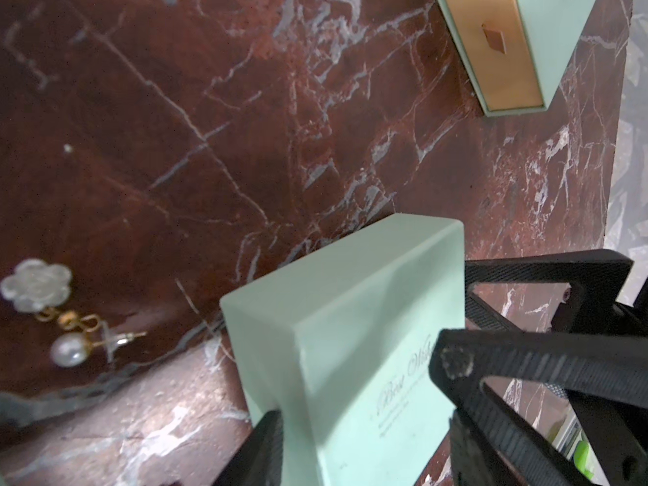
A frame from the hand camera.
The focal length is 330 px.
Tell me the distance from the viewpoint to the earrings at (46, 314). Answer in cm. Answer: 9.1 cm
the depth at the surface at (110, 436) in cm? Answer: 10.5 cm
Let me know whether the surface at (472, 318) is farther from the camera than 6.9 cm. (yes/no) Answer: yes
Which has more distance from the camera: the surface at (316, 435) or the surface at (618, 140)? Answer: the surface at (618, 140)
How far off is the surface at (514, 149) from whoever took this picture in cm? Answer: 21.7 cm
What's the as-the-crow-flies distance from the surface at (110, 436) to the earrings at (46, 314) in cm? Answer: 4.0 cm
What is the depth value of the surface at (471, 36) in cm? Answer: 15.3 cm
